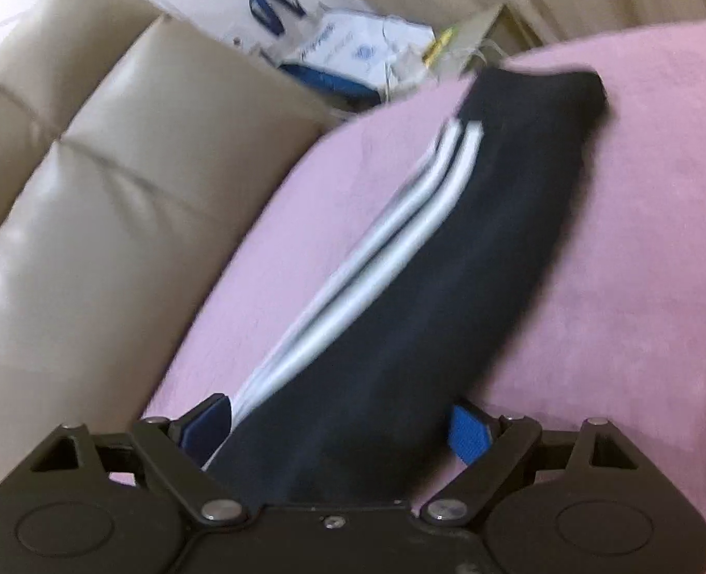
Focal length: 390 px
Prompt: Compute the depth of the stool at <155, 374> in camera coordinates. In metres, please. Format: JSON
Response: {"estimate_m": null}

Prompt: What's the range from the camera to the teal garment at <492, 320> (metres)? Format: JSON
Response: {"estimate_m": null}

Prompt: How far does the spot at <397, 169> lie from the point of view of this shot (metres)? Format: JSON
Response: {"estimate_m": 0.279}

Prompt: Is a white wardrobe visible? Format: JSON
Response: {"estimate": false}

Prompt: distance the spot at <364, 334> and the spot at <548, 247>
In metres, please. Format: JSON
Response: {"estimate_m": 0.094}

